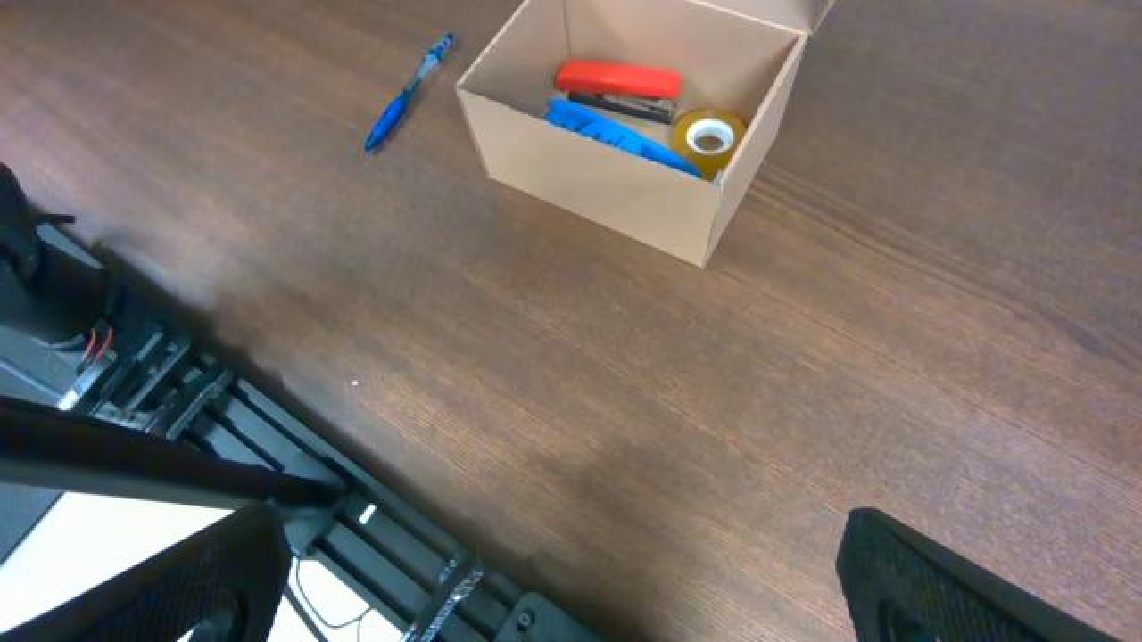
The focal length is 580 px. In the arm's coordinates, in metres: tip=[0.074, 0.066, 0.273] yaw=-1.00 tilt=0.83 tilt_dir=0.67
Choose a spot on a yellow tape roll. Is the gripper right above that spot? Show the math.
Yellow tape roll: at (707, 131)
Spot straight below the gripper: (616, 554)
Offset right in the image ≈ 0.081 m
Offset up in the image ≈ 0.310 m
Image right, in the arm's axes = (cos(yaw), sin(yaw)) = (cos(-1.00), sin(-1.00)) = (0.540, -0.841)
Image up, in the arm's axes = (-sin(yaw), cos(yaw)) = (0.841, 0.540)
Move = offset right × image right + offset up × image up = 0.081 × (0.540, -0.841) + 0.310 × (0.841, 0.540) = (0.304, 0.099) m
Goal = tip + move = (0.074, 0.066) + (0.304, 0.099) = (0.378, 0.165) m
Distance to move = √(0.304² + 0.099²) = 0.320 m
Lined up (within 0.02 m)? 0.320 ≥ 0.02, so no
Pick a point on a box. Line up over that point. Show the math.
Box: at (727, 41)
Spot straight below the gripper: (616, 554)
Offset right in the image ≈ 0.090 m
Offset up in the image ≈ 0.334 m
Image right, in the arm's axes = (cos(yaw), sin(yaw)) = (cos(-1.00), sin(-1.00)) = (0.540, -0.841)
Image up, in the arm's axes = (-sin(yaw), cos(yaw)) = (0.841, 0.540)
Move = offset right × image right + offset up × image up = 0.090 × (0.540, -0.841) + 0.334 × (0.841, 0.540) = (0.329, 0.105) m
Goal = tip + move = (0.074, 0.066) + (0.329, 0.105) = (0.403, 0.171) m
Distance to move = √(0.329² + 0.105²) = 0.345 m
Already lined up (within 0.02 m)? 0.345 ≥ 0.02, so no
